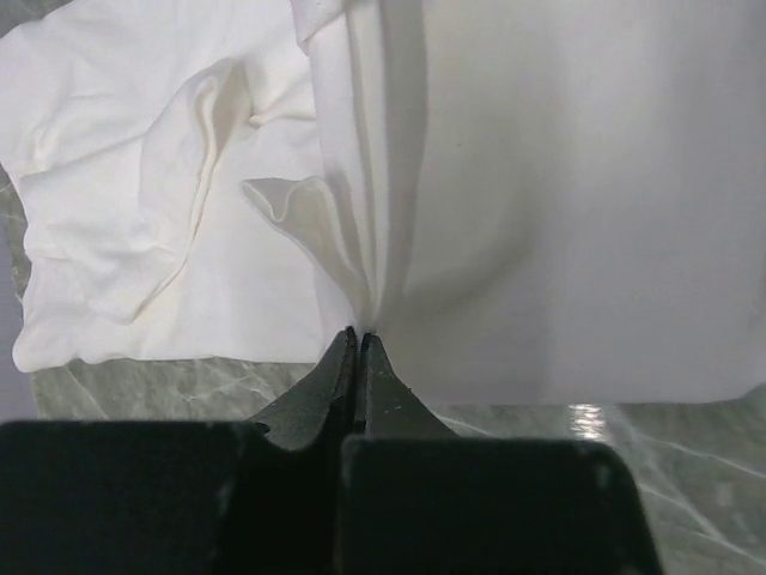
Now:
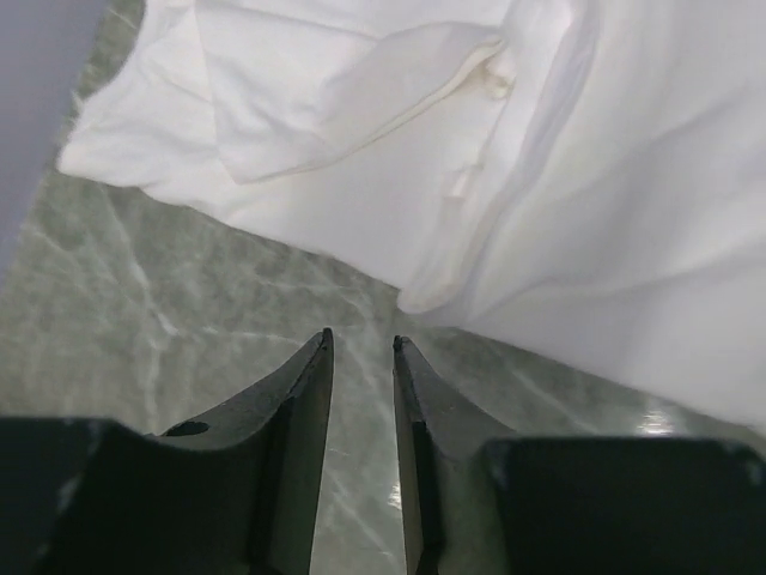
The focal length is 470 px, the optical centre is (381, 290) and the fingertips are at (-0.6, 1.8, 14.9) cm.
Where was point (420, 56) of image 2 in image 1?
[180, 134]
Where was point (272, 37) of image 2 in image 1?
[86, 181]
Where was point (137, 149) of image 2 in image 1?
[50, 332]
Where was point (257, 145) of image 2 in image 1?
[114, 287]
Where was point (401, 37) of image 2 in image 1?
[157, 125]
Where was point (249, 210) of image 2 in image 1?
[147, 341]
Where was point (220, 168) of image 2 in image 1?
[103, 320]
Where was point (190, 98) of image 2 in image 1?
[68, 265]
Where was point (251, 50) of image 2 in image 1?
[78, 202]
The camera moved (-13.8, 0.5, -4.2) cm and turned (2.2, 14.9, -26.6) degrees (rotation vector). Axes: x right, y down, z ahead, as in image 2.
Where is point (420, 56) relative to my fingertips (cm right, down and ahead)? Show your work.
Match in image 1: (180, 134)
Lens distortion: small
With the camera's turn undone = (180, 134) rotated by (-2.2, -14.9, 26.6) degrees = (129, 22)
Disparity in x = 129 - 420 = -291 px
Pixels from centre = 129 - 381 = -252 px
Depth = (focal length · move right - pixels from centre · move ahead) / disparity = (470 · (-13.8) - (-252) · (-4.2)) / (-291) = (-6486 - 1058.4) / (-291) = -7544.4 / (-291) = 25.9 cm
Right of the camera = (x - centre x) · depth / focal length = (420 - 381) · 25.9 / 470 = 2.1 cm
Down from the camera = (y - centre y) · depth / focal length = (56 - 290) · 25.9 / 470 = -12.9 cm
From the fingertips = (right, down, depth) - fingertips = (2.1, -12.9, 25.9) - (-0.6, 1.8, 14.9) = (2.7, -14.7, 11.0) cm
Would closing now pinch that exact spot? no
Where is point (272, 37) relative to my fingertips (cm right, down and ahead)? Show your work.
Match in image 1: (86, 181)
Lens distortion: small
With the camera's turn undone = (86, 181) rotated by (-2.2, -14.9, 26.6) degrees = (-9, 4)
Disparity in x = -9 - 272 = -281 px
Pixels from centre = -9 - 381 = -390 px
Depth = (focal length · move right - pixels from centre · move ahead) / disparity = (470 · (-13.8) - (-390) · (-4.2)) / (-281) = (-6486 - 1638) / (-281) = -8124 / (-281) = 28.9 cm
Right of the camera ≈ -6.8 cm
Down from the camera ≈ -15.7 cm
From the fingertips = (right, down, depth) - fingertips = (-6.8, -15.7, 28.9) - (-0.6, 1.8, 14.9) = (-6.2, -17.5, 14.0) cm
Would closing now pinch that exact spot? no
